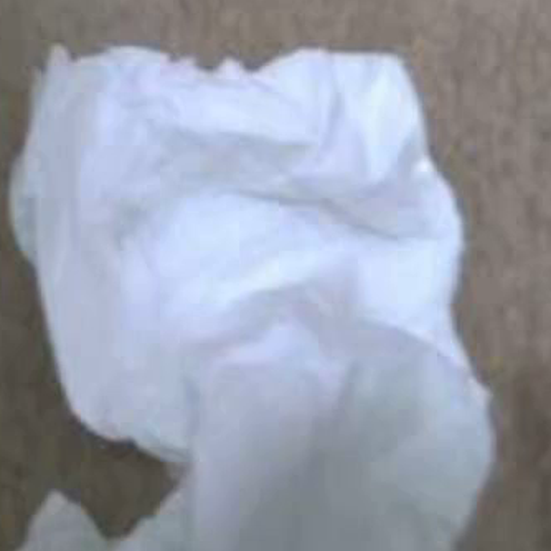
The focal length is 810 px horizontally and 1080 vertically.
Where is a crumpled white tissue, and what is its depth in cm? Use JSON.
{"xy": [251, 362], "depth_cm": 12.2}
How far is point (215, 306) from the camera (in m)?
0.14
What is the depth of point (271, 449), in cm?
11.8
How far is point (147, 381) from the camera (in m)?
0.14
